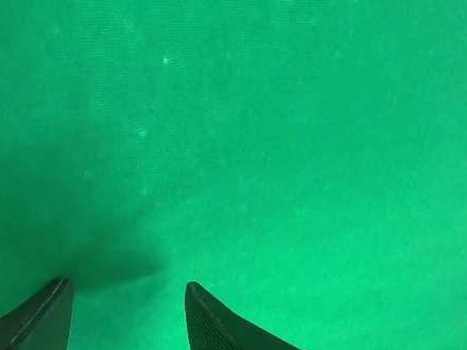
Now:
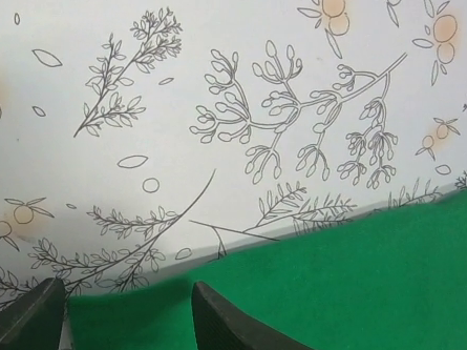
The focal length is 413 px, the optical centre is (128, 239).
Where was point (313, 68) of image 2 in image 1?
out of view
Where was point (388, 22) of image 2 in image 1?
out of view
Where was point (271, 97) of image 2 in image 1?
out of view
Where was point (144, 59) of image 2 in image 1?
out of view
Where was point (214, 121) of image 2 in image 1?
out of view
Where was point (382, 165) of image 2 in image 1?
out of view
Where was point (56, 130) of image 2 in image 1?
out of view
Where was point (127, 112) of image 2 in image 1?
out of view
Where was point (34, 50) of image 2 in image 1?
out of view
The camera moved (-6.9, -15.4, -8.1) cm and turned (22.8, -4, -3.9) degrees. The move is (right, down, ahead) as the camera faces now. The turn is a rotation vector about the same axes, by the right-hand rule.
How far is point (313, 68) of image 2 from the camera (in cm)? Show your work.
Same point in image 1: out of view, so can't triangulate
Depth ≈ 16.4 cm
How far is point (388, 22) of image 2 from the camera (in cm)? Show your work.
Same point in image 1: out of view, so can't triangulate
Depth ≈ 16.8 cm
